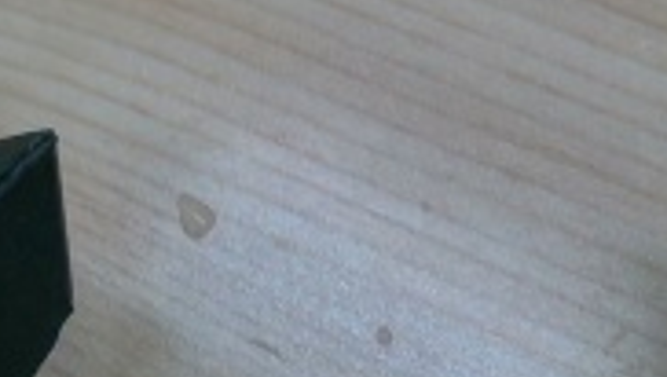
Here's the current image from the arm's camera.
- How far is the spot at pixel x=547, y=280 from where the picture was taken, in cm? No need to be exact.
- Roughly 12 cm.
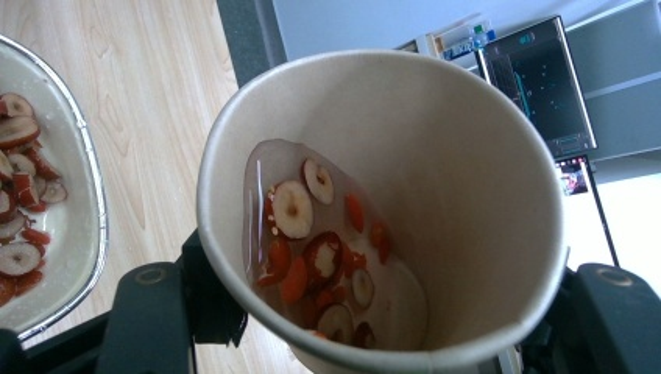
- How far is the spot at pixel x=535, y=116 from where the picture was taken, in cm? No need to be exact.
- Roughly 157 cm.
